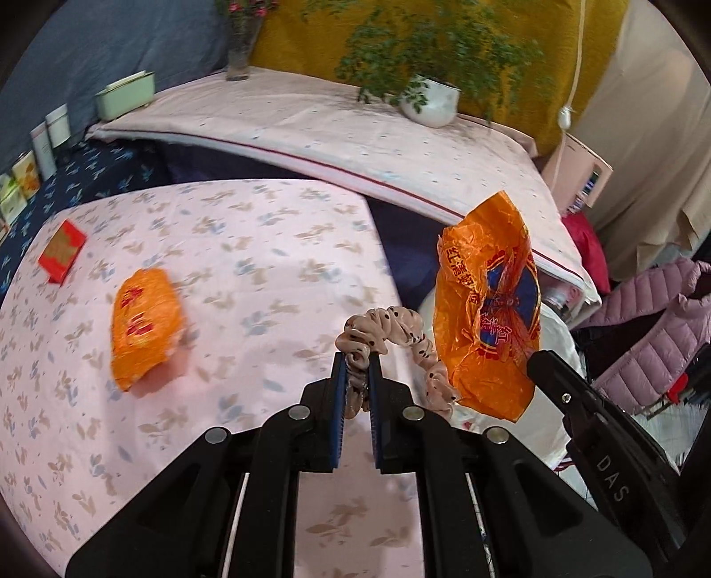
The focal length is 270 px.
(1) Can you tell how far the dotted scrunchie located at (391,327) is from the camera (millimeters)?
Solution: 135 mm
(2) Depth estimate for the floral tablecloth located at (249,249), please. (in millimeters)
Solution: 304 mm
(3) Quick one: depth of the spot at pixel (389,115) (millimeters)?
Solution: 638 mm
